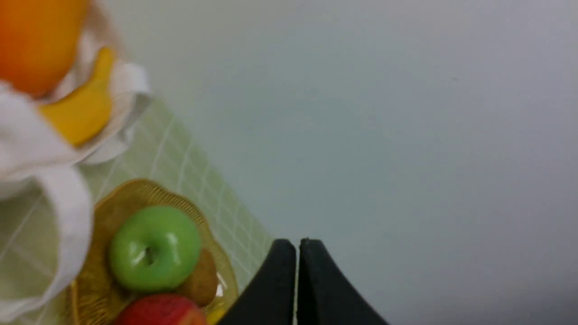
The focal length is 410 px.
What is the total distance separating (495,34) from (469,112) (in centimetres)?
12.0

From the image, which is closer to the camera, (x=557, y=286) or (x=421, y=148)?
(x=421, y=148)

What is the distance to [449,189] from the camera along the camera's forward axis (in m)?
0.722

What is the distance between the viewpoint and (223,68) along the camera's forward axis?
1.928 feet

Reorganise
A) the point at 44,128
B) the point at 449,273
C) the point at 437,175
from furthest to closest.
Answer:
the point at 449,273
the point at 437,175
the point at 44,128

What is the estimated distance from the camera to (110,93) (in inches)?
11.74

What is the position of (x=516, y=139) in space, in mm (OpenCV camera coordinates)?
(359, -44, 652)

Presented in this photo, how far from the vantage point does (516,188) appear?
2.364 feet

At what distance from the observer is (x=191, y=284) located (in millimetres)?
407

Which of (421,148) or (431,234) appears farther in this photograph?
(431,234)

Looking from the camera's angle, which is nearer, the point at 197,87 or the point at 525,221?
the point at 197,87

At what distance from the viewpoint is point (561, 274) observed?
2.892ft

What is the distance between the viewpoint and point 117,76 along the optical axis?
0.301m

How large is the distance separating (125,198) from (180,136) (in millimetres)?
230

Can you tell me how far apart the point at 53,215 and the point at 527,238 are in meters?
0.815

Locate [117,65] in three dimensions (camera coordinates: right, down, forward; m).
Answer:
(-0.129, -0.076, 0.306)

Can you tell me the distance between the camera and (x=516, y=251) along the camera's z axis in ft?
2.725

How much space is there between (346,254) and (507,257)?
1.088ft

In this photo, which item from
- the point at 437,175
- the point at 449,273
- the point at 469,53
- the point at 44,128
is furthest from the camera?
the point at 449,273

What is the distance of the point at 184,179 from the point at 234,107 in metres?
0.135

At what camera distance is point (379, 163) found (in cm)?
68.9

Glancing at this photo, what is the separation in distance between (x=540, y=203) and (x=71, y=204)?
77.5 cm

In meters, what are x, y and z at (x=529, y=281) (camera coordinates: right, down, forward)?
(0.524, 0.251, 0.899)
